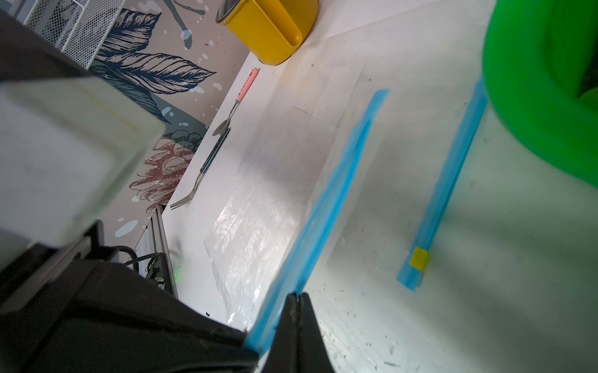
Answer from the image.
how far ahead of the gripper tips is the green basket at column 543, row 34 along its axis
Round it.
approximately 0.04 m
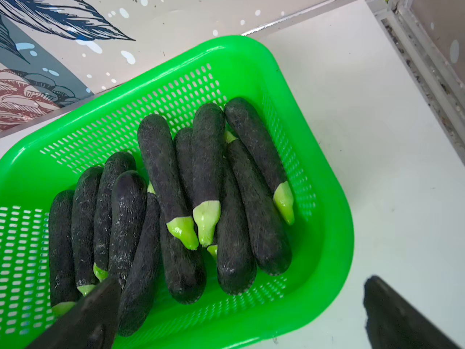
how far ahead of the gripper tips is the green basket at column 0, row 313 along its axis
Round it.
approximately 0.09 m
